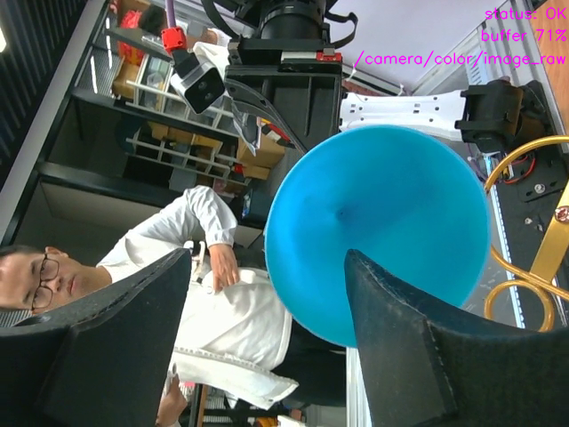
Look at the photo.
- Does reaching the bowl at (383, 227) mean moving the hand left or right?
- right
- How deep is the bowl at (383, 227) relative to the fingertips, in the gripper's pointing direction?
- 0.7 cm
